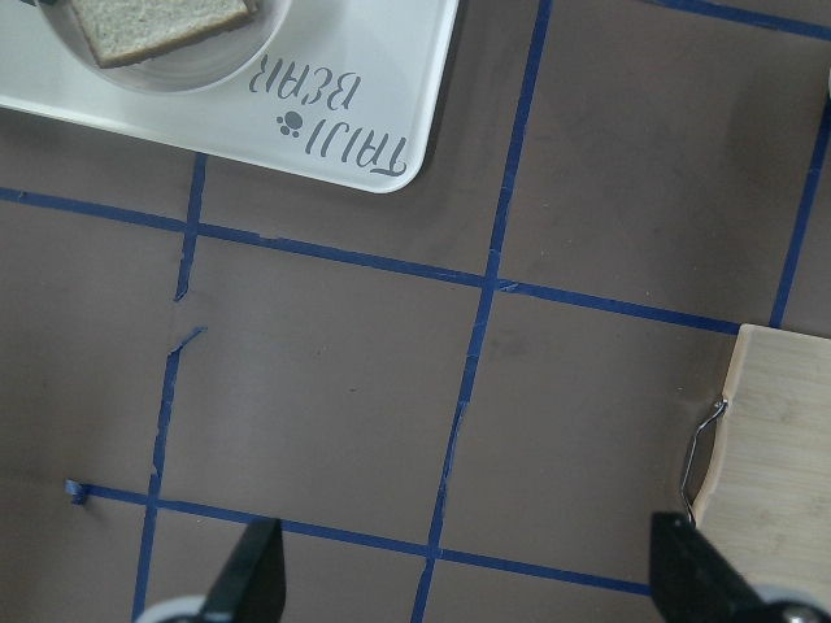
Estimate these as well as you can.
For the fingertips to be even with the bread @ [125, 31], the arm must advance 29cm.
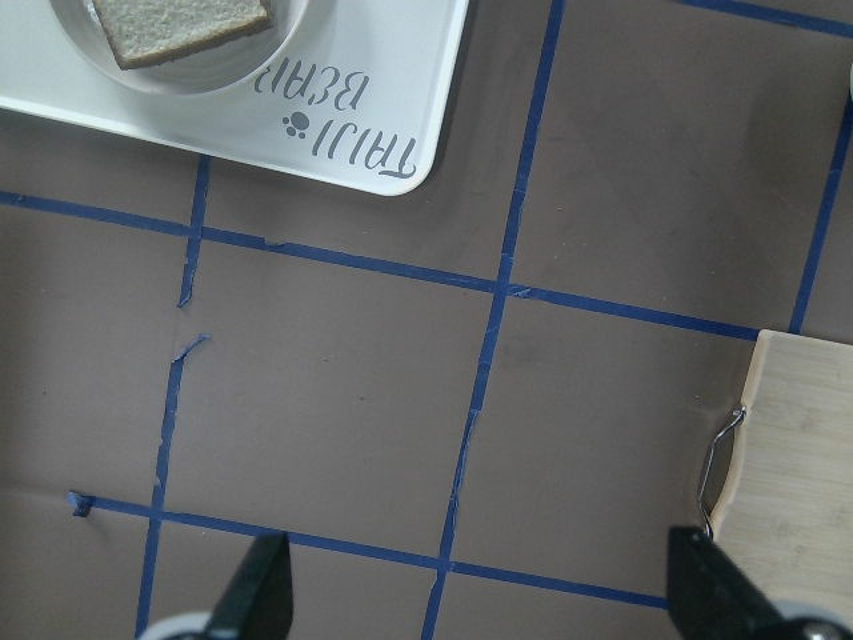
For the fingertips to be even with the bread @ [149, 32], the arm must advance 30cm.
